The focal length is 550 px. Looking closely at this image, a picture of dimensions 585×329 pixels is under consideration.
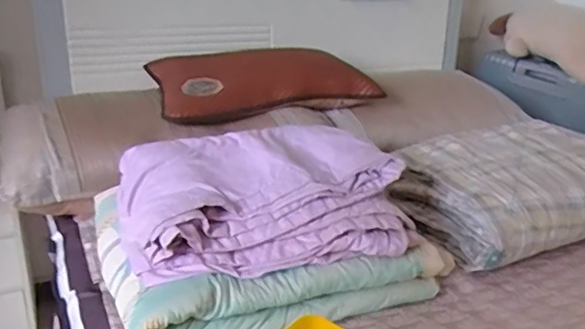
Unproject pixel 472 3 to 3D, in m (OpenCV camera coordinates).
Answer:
(0.515, -0.460, 1.572)

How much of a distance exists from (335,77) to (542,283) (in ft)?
1.844

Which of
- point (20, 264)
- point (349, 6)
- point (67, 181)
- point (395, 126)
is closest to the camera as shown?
point (67, 181)

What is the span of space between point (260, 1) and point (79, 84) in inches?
17.70

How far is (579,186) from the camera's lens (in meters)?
0.969

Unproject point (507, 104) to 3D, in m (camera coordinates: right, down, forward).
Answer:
(0.574, -0.161, 1.469)

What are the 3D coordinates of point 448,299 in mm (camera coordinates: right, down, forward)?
(242, 210, 854)

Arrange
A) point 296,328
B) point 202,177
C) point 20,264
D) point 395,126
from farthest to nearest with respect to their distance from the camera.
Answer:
1. point 395,126
2. point 20,264
3. point 202,177
4. point 296,328

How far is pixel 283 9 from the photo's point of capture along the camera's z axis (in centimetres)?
137.1

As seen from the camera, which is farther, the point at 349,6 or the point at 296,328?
the point at 349,6

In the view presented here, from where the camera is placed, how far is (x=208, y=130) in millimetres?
1085

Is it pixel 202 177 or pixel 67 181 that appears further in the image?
pixel 67 181

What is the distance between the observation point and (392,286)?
0.821 metres

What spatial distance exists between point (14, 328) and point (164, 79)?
650mm

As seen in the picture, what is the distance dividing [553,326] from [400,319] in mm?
227

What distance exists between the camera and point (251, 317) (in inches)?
29.78

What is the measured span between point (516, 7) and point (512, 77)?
21.7 cm

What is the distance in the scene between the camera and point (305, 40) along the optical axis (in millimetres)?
1484

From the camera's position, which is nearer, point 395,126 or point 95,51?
point 95,51

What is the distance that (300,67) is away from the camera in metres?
1.133

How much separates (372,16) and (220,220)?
0.958 meters

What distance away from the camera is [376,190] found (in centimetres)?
86.4

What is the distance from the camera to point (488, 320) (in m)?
0.818
